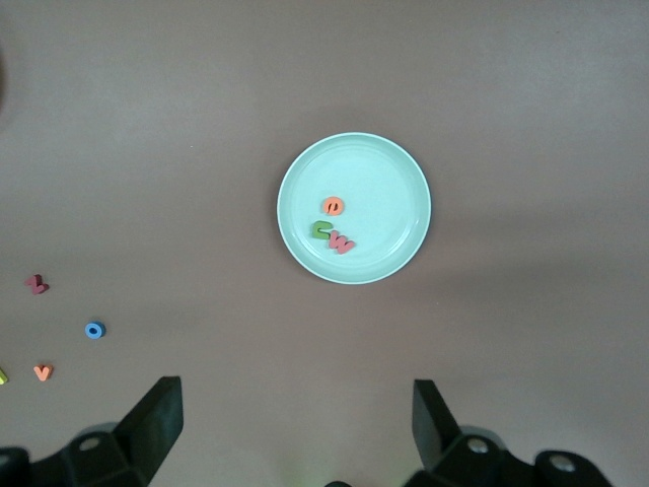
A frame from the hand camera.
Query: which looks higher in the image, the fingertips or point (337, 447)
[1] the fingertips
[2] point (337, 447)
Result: 1
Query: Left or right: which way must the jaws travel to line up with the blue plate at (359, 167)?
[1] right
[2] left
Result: 1
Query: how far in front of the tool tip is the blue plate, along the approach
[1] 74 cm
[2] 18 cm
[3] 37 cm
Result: 3
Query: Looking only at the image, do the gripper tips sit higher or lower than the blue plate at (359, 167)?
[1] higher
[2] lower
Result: 2
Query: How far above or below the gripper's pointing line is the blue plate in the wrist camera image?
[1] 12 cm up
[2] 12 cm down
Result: 1
